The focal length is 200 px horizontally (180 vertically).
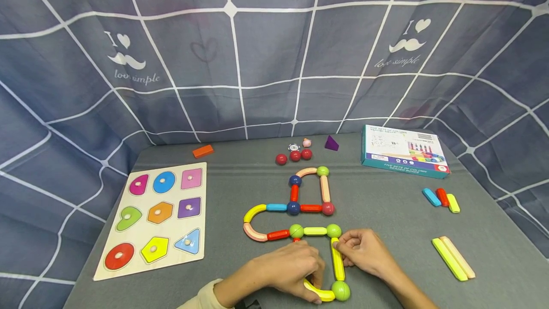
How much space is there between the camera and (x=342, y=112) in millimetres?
613

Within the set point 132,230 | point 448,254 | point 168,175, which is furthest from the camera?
point 168,175

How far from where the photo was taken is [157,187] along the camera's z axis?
555 millimetres

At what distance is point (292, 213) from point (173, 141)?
46.9 cm

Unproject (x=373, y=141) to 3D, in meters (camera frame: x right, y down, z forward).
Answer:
(0.304, -0.045, 0.620)

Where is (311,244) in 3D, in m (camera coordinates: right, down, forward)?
(0.078, 0.227, 0.450)

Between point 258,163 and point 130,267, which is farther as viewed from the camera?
point 258,163

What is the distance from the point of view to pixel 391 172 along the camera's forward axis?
586 millimetres

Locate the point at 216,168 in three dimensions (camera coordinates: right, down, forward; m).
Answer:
(-0.182, 0.048, 0.593)

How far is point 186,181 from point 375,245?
495mm

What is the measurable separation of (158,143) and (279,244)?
0.54m

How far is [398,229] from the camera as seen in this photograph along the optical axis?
0.47 metres

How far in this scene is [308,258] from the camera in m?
0.35

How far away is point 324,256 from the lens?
1.427ft

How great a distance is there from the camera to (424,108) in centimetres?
62.8

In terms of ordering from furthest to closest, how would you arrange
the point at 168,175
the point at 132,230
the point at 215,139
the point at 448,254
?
the point at 215,139 > the point at 168,175 > the point at 132,230 > the point at 448,254

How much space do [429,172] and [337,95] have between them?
35.2 cm

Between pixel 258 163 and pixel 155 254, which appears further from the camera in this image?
pixel 258 163

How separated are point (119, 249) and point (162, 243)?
9.5 centimetres

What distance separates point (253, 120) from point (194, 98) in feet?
0.58

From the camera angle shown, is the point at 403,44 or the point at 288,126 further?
the point at 288,126

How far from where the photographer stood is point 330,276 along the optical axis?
1.349 ft

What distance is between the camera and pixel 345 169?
59.6 centimetres
